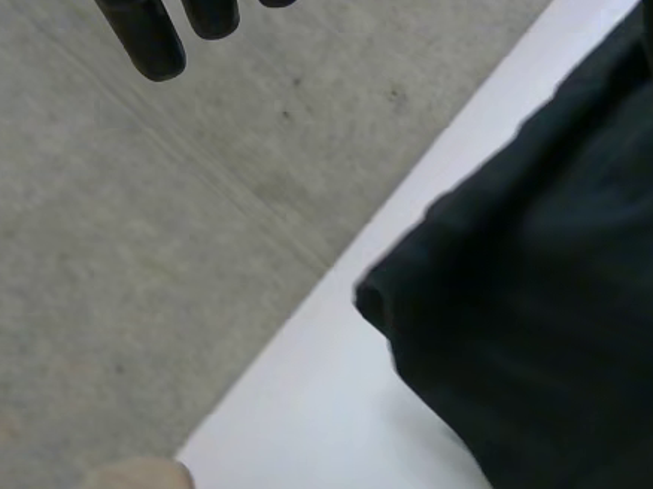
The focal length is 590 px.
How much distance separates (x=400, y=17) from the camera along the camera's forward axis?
27.07 inches

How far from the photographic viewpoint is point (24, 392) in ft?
1.921

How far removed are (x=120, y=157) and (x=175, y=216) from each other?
0.080 m

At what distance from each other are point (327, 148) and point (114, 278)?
260 millimetres

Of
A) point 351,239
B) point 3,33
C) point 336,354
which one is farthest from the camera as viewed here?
point 351,239

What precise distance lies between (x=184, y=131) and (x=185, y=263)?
0.136m

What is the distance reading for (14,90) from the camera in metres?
0.574

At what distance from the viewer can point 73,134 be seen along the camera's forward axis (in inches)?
23.22

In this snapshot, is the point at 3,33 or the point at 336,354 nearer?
the point at 336,354

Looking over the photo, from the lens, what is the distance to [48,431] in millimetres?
593

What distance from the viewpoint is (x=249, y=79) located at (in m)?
0.637

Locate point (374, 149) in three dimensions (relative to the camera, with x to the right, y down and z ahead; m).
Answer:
(0.057, -0.112, 0.682)

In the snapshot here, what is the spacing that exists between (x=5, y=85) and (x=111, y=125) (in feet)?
0.319

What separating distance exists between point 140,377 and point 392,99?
16.15 inches

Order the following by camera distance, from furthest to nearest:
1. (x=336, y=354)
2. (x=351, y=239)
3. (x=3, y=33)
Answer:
1. (x=351, y=239)
2. (x=3, y=33)
3. (x=336, y=354)

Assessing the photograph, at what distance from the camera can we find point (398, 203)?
63.2 centimetres

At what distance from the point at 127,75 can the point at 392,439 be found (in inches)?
18.19

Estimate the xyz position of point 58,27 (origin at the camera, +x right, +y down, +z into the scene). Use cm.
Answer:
(-26.0, -21.2, 58.3)

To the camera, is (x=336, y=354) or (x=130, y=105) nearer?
(x=336, y=354)

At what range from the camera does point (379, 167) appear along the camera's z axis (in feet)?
2.246

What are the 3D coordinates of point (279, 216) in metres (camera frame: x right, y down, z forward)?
(-0.050, -0.031, 0.652)

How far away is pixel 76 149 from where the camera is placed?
59.1 centimetres

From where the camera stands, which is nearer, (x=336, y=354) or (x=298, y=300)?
(x=336, y=354)
